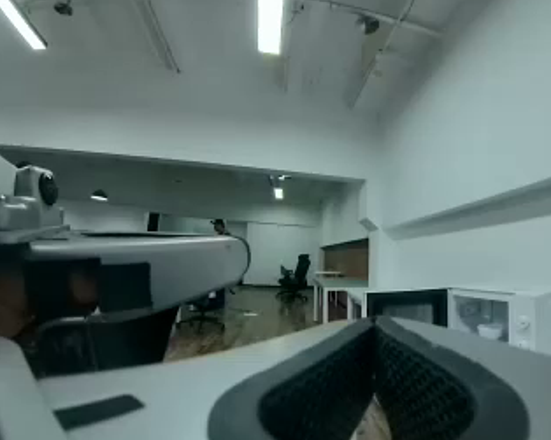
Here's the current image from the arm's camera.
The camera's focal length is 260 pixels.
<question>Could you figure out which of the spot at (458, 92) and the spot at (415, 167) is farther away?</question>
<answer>The spot at (415, 167).</answer>
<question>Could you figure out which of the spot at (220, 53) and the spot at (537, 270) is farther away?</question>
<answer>The spot at (220, 53).</answer>
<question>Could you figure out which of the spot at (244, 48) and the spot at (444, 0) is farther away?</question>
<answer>The spot at (244, 48).</answer>
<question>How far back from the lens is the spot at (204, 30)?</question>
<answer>2.34 m.</answer>
